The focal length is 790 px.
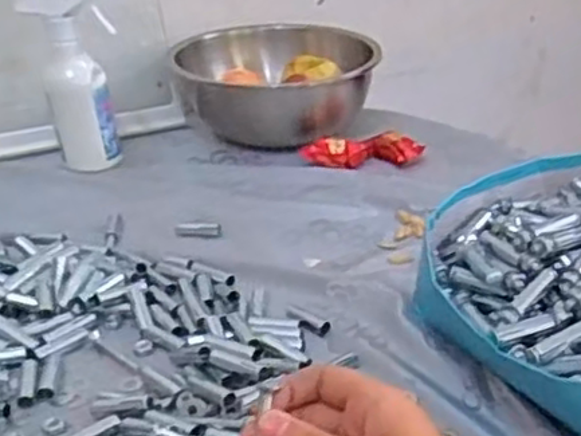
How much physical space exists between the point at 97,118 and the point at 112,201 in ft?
0.336

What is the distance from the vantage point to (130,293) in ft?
2.097

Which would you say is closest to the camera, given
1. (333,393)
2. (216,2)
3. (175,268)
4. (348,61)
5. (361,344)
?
(333,393)

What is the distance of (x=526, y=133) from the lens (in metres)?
1.334

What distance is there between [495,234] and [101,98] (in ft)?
1.625

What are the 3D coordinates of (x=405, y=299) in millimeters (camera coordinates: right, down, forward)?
(90, 64, 613)

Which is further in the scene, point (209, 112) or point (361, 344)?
point (209, 112)

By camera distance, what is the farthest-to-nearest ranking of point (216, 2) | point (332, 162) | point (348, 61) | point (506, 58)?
1. point (506, 58)
2. point (216, 2)
3. point (348, 61)
4. point (332, 162)

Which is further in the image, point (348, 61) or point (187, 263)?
point (348, 61)

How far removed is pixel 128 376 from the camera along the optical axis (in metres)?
0.575

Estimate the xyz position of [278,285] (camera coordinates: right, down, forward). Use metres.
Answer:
(-0.008, 0.055, 0.659)

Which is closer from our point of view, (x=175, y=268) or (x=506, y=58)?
(x=175, y=268)

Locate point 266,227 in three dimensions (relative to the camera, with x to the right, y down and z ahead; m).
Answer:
(-0.020, 0.009, 0.750)

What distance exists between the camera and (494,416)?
1.611ft

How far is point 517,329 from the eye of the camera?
45.2 centimetres

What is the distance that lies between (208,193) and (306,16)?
1.492 ft

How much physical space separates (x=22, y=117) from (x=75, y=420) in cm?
51.2

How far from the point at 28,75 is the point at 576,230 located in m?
0.670

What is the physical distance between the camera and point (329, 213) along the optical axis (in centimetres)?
76.7

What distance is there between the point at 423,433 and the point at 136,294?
1.147 feet

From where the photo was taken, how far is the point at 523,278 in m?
0.480

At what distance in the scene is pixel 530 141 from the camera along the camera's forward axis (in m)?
1.339

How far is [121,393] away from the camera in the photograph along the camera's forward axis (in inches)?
21.99
